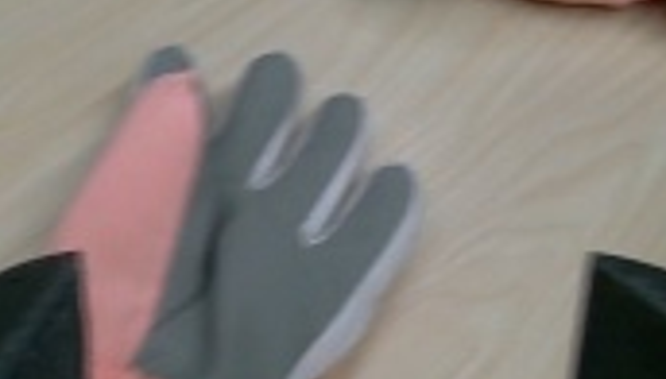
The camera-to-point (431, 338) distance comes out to 0.304 m.
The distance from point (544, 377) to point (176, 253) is 0.141 m.
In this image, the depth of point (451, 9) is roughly 0.400 m.
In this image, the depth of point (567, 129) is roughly 0.371 m.
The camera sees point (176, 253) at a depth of 0.256 m.
